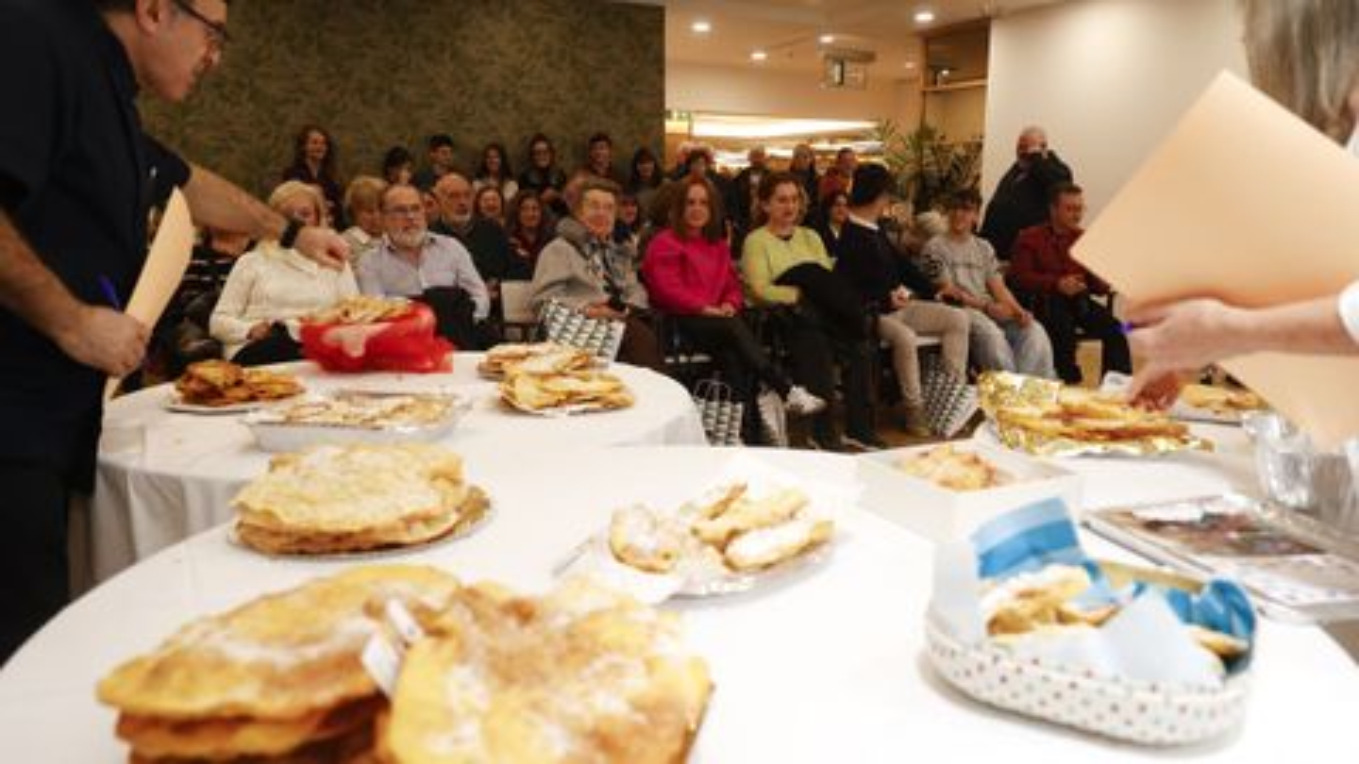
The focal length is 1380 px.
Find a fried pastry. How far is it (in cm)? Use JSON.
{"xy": [355, 499], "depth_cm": 153.9}
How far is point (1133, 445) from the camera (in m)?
1.951
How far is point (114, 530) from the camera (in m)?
2.030
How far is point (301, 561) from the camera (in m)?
1.504
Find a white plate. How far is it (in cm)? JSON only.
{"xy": [683, 573], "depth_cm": 138.7}
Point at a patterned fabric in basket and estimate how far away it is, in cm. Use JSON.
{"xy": [1085, 694], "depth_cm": 114.2}
